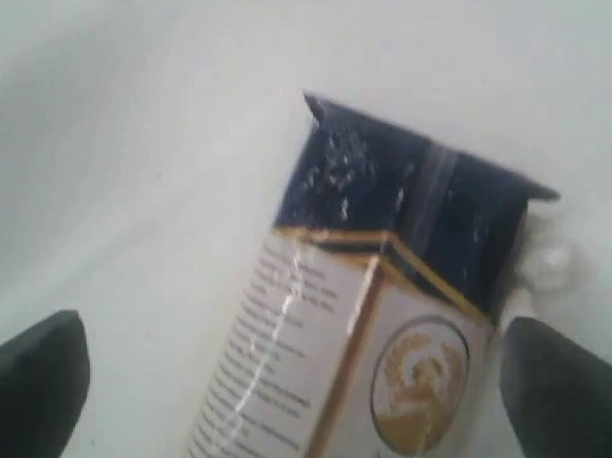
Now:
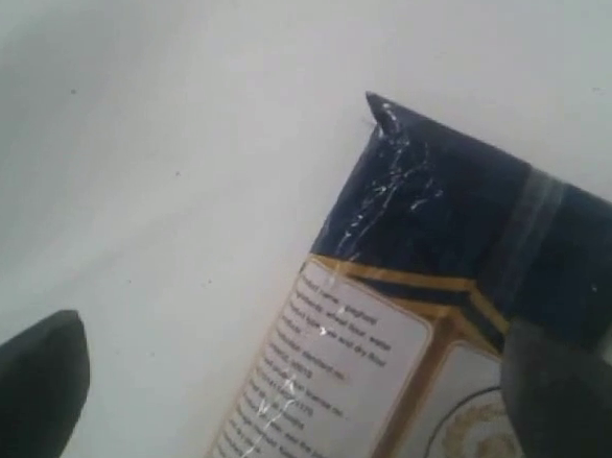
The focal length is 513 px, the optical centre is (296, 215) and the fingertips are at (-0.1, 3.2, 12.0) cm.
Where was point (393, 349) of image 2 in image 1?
[339, 296]
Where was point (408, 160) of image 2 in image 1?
[339, 143]
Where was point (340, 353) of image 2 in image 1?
[298, 305]
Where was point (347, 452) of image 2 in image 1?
[310, 386]
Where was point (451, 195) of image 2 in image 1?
[373, 168]
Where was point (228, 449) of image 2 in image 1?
[215, 402]
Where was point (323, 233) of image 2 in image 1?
[279, 209]
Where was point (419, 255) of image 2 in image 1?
[352, 216]
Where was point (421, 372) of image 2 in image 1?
[362, 314]
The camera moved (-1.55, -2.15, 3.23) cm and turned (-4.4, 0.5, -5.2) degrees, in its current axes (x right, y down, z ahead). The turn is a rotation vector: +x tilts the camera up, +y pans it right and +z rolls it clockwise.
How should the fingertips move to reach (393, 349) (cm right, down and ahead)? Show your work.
In image 1: (339, 296)
Lens distortion: small
Corrected for the turn = (339, 296) rotated by (4.4, -0.5, 5.2) degrees = (328, 259)
Shift in y = 259 − 349 = -90 px
Pixels from centre = 259 − 215 = 44 px
Depth = (focal length × move down − pixels from centre × move ahead) / shift = (513 × (-2.15) − 44 × 3.23) / (-90) = (-1102.95 − 142.12) / (-90) = -1245.07 / (-90) = 13.8 cm
Right of the camera = (x − centre x) × depth / focal length = (393 − 296) × 13.8 / 513 = 2.6 cm
Down from the camera = (y − centre y) × depth / focal length = (349 − 215) × 13.8 / 513 = 3.6 cm
Offset = (right, down, depth) − fingertips = (2.6, 3.6, 13.8) − (-0.1, 3.2, 12.0) = (2.7, 0.4, 1.8) cm
If I closed now, would that point be between the fingertips? maybe
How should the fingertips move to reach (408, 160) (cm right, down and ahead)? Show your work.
In image 1: (339, 143)
Lens distortion: small
Corrected for the turn = (339, 143) rotated by (4.4, -0.5, 5.2) degrees = (343, 107)
Shift in x = 343 − 408 = -65 px
Pixels from centre = 343 − 296 = 47 px
Depth = (focal length × move right − pixels from centre × move ahead) / shift = (513 × (-1.55) − 47 × 3.23) / (-65) = (-795.15 − 151.81) / (-65) = -946.96 / (-65) = 14.6 cm
Right of the camera = (x − centre x) × depth / focal length = (408 − 296) × 14.6 / 513 = 3.2 cm
Down from the camera = (y − centre y) × depth / focal length = (160 − 215) × 14.6 / 513 = -1.6 cm
Offset = (right, down, depth) − fingertips = (3.2, -1.6, 14.6) − (-0.1, 3.2, 12.0) = (3.3, -4.8, 2.6) cm
If I closed now, would that point be between the fingertips? no
